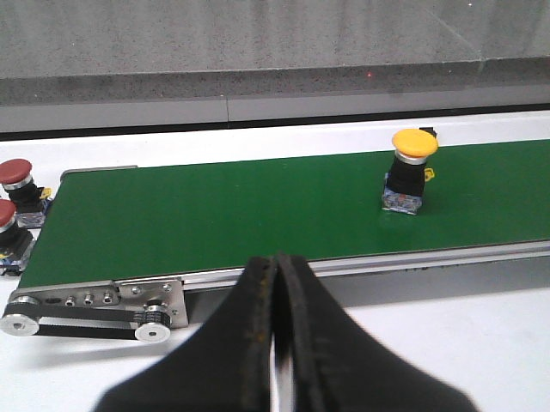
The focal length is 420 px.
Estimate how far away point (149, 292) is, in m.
0.35
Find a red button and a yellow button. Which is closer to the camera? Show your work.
Red button: pixel (15, 169), depth ≈ 43.9 cm
Yellow button: pixel (413, 142), depth ≈ 37.0 cm
Depths: 37.0 < 43.9
Closer to the camera: yellow button
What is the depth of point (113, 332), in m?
0.35
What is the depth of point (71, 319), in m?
0.34
